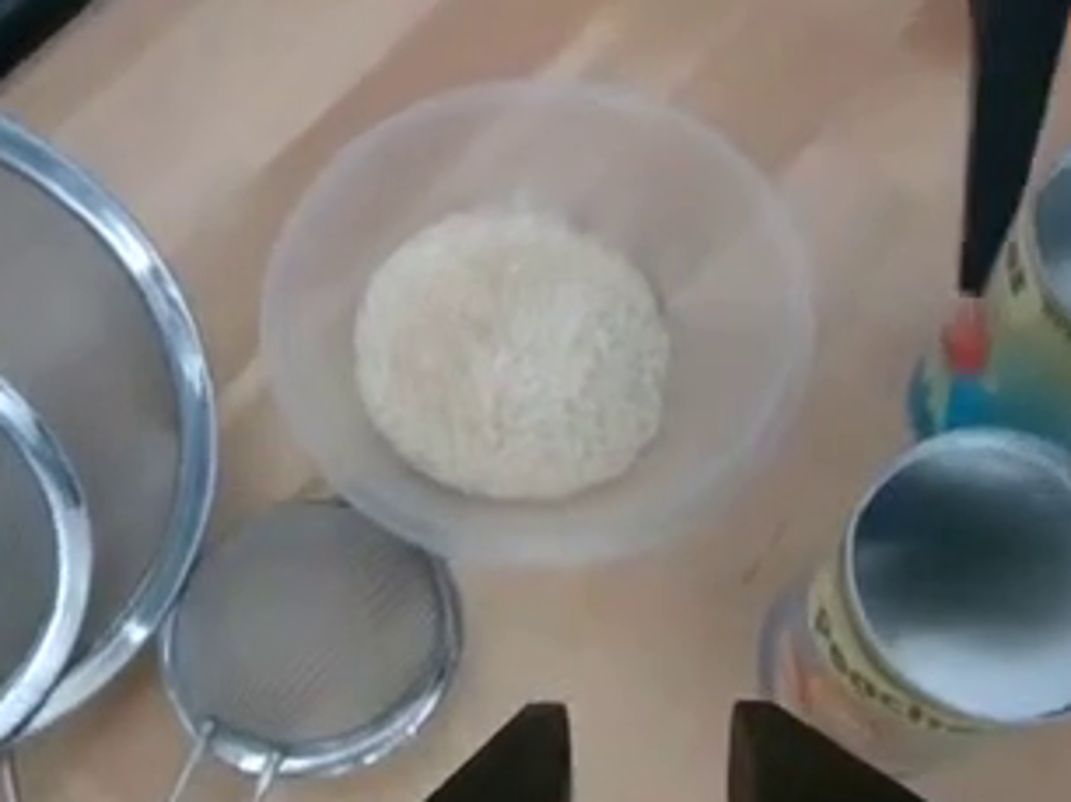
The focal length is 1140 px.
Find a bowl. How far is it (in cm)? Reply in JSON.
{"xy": [586, 152], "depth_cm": 36.0}
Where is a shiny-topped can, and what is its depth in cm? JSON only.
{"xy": [960, 628], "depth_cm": 23.5}
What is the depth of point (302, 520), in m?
0.32
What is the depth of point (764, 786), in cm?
8.9
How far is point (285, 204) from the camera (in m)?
0.39
